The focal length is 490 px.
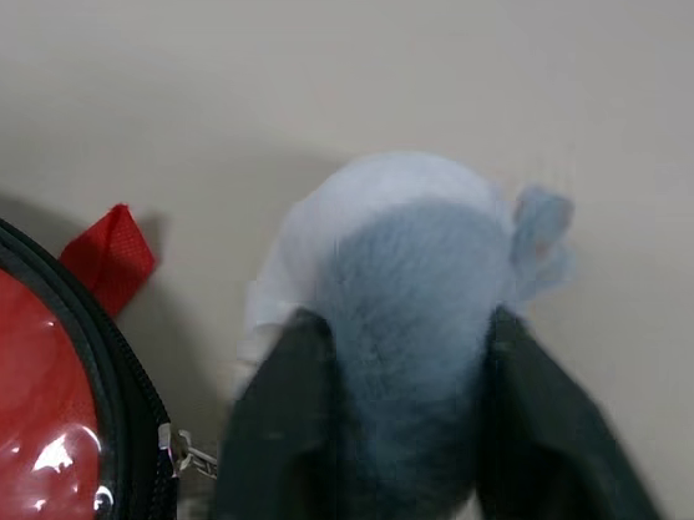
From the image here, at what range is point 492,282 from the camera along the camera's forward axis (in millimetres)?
81

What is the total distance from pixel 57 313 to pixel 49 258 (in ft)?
0.051

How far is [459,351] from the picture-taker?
7.2cm

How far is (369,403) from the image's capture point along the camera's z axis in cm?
7.2

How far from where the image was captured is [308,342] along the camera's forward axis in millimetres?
72

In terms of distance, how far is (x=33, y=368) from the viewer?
0.119 metres

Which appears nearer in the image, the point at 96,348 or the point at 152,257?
the point at 96,348

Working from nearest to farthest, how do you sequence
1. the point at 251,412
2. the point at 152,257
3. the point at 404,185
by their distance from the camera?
the point at 251,412
the point at 404,185
the point at 152,257

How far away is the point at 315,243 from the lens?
82 mm

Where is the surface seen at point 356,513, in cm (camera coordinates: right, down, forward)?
(0.1, 3.8, 7.3)

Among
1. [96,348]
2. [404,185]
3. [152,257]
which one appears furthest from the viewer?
[152,257]

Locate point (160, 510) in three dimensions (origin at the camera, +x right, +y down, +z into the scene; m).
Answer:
(-0.042, 0.056, 0.107)

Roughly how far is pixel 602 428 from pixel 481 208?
0.038 metres

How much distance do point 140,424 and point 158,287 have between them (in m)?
0.045

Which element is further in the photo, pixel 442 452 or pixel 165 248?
pixel 165 248

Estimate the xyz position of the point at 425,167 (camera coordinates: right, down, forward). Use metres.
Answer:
(0.014, -0.016, 0.087)

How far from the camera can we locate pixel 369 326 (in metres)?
0.073

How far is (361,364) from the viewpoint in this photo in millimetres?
72

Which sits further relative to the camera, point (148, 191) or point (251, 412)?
point (148, 191)

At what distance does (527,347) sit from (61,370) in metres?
0.108

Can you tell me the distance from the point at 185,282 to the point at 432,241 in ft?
0.305

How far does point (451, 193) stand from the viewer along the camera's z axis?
0.272 ft

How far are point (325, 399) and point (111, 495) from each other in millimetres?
73
